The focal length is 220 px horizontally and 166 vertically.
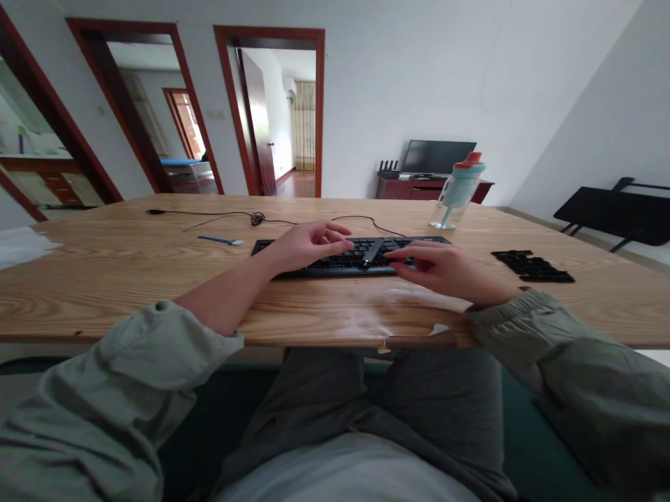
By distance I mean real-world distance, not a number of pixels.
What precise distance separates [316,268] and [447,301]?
21.5 centimetres

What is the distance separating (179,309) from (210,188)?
19.383ft

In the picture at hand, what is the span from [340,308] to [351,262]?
120 mm

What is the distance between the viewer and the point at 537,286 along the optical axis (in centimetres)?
37.1

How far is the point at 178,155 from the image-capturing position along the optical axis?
5.489m

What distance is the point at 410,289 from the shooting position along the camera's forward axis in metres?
0.350

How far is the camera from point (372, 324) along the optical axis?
285 millimetres

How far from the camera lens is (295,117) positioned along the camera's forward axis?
15.573 feet

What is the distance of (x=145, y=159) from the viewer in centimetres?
215.4

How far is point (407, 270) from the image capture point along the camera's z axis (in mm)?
280

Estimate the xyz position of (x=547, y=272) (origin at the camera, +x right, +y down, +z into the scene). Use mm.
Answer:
(396, 53, 414)

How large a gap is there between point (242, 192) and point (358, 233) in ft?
7.982

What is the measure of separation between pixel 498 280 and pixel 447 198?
15.81 inches

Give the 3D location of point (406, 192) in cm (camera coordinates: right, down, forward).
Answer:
(77.9, -83.4, 235.0)

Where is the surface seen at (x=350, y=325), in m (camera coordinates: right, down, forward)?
(0.020, 0.125, 0.277)

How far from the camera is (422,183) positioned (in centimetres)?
238.2

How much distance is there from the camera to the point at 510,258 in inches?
17.85
